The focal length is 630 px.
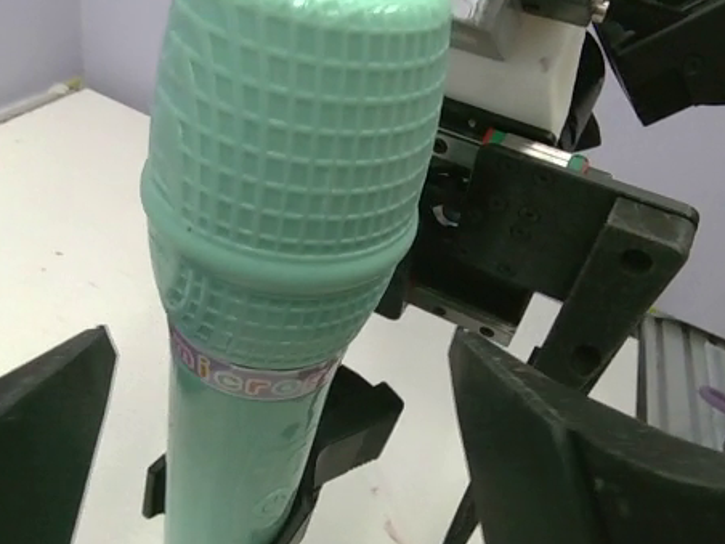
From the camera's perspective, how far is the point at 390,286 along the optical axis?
0.243 m

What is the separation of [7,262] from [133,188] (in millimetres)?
163

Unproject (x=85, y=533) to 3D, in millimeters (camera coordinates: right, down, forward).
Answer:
(-164, 155, 357)

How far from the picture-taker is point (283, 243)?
9.4cm

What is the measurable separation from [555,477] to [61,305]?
0.473 metres

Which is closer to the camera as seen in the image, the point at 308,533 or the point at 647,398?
the point at 308,533

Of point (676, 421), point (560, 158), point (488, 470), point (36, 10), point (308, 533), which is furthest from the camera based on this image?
point (36, 10)

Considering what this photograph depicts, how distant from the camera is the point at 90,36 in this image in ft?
2.482

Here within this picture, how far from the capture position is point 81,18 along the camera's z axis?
0.745m

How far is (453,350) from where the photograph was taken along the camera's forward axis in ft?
0.506

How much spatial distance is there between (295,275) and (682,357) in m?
0.671

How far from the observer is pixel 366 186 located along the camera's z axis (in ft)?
0.304

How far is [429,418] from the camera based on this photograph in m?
0.508

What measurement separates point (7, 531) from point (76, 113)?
0.711 m

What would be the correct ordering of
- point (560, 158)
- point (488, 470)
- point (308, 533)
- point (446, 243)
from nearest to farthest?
point (488, 470) < point (560, 158) < point (446, 243) < point (308, 533)

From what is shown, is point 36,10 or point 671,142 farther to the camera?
point 36,10

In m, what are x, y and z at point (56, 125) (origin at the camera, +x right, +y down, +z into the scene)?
(-0.344, -0.165, 0.677)

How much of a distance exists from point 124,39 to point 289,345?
75.4 cm

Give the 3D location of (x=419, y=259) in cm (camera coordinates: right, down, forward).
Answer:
(2.1, -0.5, 23.9)

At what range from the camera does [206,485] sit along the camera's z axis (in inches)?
5.81

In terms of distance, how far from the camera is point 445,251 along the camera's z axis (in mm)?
232

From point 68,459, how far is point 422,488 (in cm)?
37.1

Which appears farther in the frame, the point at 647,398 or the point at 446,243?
the point at 647,398
